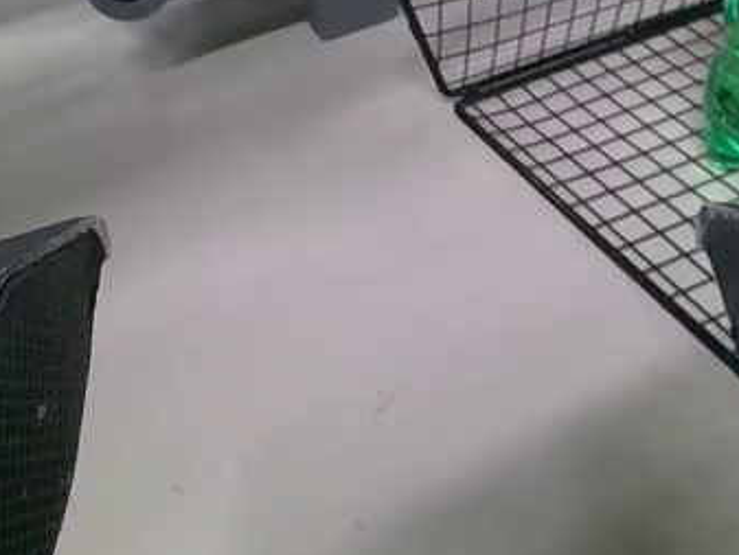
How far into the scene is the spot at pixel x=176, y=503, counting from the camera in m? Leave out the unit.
0.227
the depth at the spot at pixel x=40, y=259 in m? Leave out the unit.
0.082
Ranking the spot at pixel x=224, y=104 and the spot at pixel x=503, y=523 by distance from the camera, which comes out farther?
spot at pixel x=224, y=104
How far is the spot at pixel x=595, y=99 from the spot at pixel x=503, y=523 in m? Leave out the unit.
0.188
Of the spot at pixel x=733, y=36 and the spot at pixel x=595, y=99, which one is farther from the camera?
spot at pixel x=595, y=99
